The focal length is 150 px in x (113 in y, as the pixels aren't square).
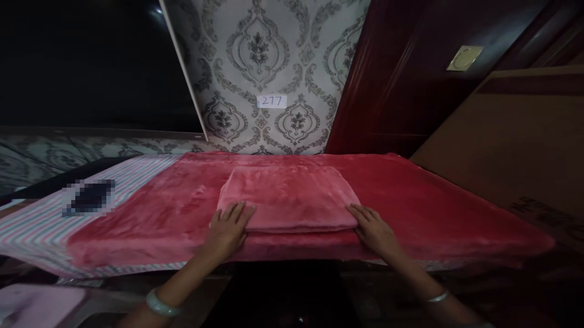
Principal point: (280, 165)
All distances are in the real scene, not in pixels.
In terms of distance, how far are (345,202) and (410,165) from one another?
55.2 centimetres

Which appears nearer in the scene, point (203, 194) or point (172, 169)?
point (203, 194)

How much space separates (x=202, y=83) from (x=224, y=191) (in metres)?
0.56

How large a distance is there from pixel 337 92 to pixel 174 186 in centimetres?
80.6

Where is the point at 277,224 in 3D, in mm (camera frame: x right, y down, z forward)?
(-8, 189, 350)

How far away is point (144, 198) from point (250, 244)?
0.39 m

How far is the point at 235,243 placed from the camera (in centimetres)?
31.1

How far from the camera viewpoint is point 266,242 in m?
0.35

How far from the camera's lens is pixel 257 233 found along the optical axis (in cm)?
34.8

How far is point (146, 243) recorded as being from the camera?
35.5 centimetres

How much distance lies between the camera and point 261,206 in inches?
15.33

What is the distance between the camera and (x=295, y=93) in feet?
2.03

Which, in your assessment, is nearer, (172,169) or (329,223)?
(329,223)

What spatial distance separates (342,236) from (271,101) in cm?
67.9

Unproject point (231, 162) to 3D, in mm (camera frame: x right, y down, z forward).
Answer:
(-236, -13, 701)

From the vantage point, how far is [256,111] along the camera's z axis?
663 millimetres

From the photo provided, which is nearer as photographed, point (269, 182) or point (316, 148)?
point (269, 182)

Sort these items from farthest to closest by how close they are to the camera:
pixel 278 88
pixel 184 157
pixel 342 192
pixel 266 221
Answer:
pixel 184 157 → pixel 278 88 → pixel 342 192 → pixel 266 221

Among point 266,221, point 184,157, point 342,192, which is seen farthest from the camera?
point 184,157

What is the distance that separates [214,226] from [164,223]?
17.0cm

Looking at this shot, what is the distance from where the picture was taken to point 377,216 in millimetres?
375

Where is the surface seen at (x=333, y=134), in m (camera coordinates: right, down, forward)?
(0.265, -0.195, 0.738)

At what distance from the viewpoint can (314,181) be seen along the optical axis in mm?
496
